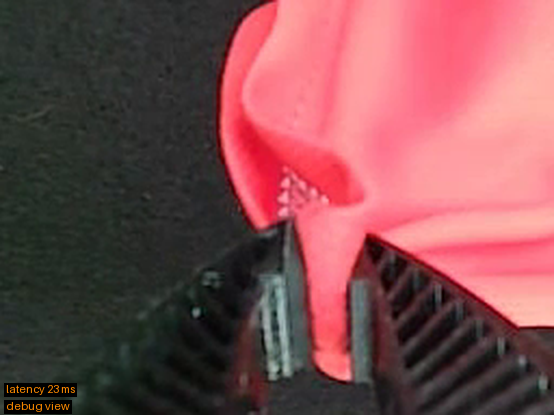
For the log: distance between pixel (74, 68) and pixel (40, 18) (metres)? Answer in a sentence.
Pixel (40, 18) lies at a distance from pixel (74, 68) of about 0.012 meters.
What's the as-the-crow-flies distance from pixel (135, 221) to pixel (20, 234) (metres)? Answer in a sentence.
Taking depth into account, pixel (135, 221) and pixel (20, 234) are 0.027 meters apart.
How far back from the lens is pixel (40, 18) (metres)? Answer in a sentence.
Pixel (40, 18) is at a depth of 0.205 meters.
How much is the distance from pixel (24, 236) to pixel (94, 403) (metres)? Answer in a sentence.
The direct distance between pixel (24, 236) and pixel (94, 403) works out to 0.143 meters.
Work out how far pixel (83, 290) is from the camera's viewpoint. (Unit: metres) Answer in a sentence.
The depth at pixel (83, 290) is 0.243 meters.
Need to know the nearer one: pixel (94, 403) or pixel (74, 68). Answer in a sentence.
Depth-wise, of pixel (94, 403) and pixel (74, 68), the nearer is pixel (94, 403).
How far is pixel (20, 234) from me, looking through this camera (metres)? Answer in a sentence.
In this image, the depth of pixel (20, 234) is roughly 0.236 meters.
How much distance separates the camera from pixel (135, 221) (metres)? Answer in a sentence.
Pixel (135, 221) has a depth from the camera of 0.231 meters.
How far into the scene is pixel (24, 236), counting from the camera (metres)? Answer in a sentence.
The camera sees pixel (24, 236) at a depth of 0.236 meters.
